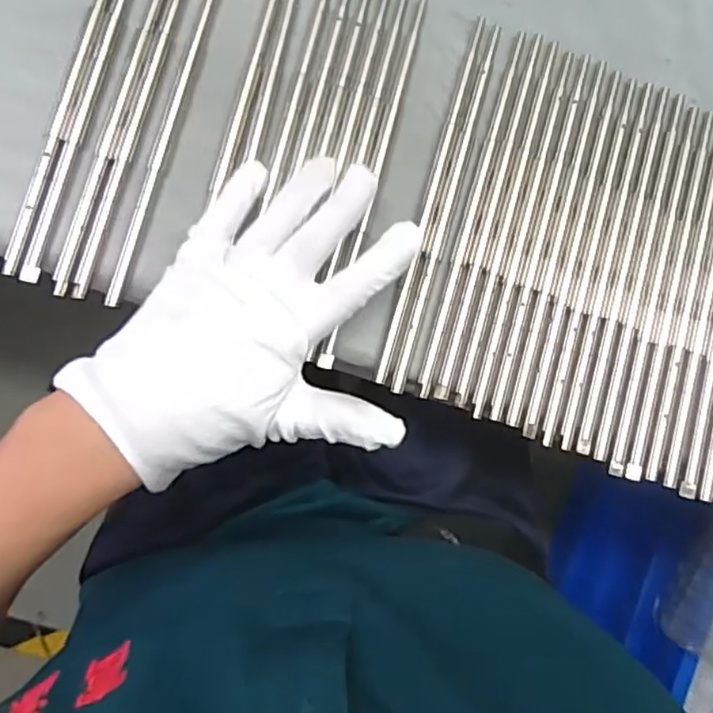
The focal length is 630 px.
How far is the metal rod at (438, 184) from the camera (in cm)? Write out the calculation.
Opposite edges: (487, 24), (390, 386)
Physical size ≈ 20.3 cm
Apparent size = √((487 − 390)² + (386 − 24)²) = 375 px
Distance from the camera = focal length × physical size ÷ apparent size = 630 × 20.3 ÷ 375 = 34.1 cm
